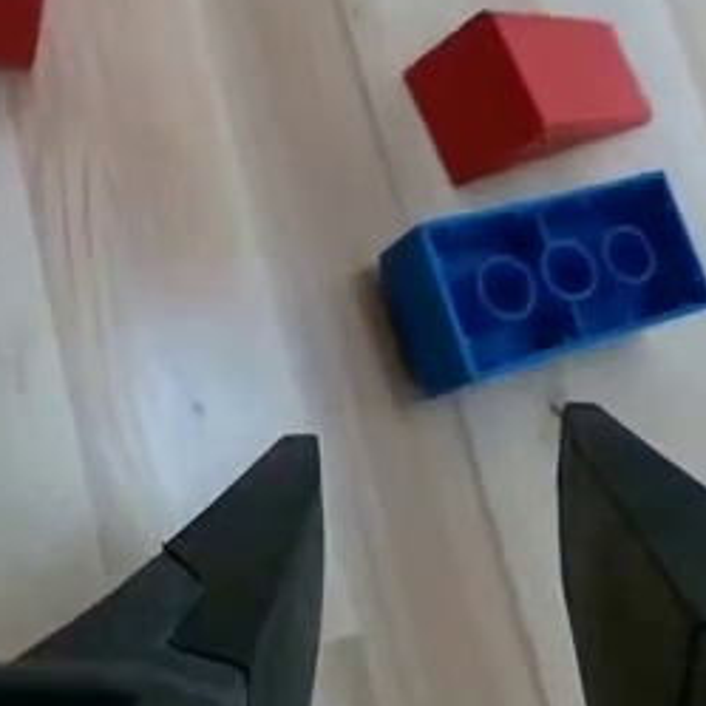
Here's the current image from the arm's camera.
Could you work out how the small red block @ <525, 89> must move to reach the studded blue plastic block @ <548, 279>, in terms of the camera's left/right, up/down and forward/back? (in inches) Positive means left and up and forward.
(-0.1, -1.6, -0.3)

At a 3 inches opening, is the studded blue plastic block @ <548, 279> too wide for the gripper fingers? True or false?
False

